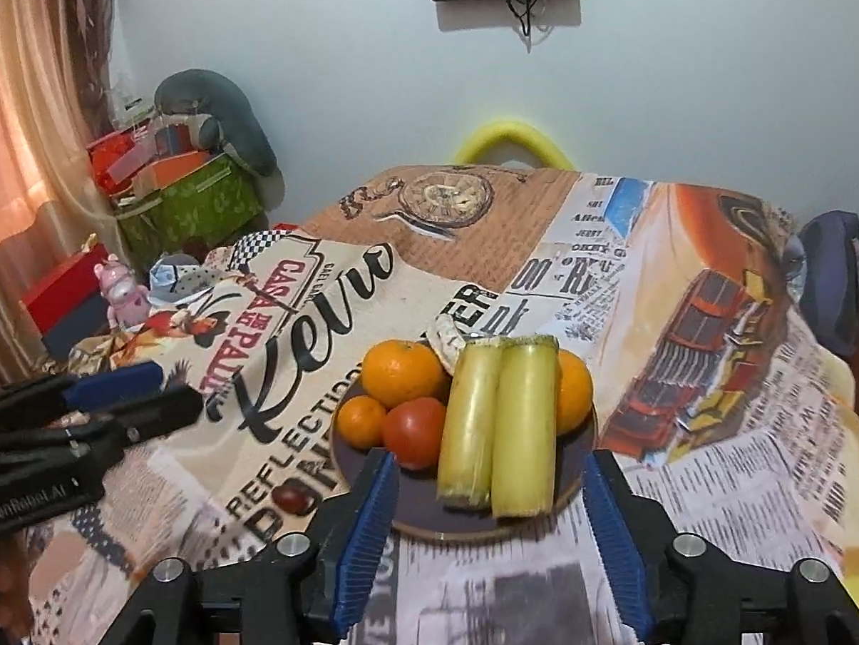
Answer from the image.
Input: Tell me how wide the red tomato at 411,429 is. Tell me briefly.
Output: Maybe 0.039 metres.
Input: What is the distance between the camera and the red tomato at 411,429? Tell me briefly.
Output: Estimated at 0.278 metres.
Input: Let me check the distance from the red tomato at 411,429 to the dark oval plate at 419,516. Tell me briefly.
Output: roughly 0.056 metres
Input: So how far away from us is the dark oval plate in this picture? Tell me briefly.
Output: Estimated at 0.261 metres.
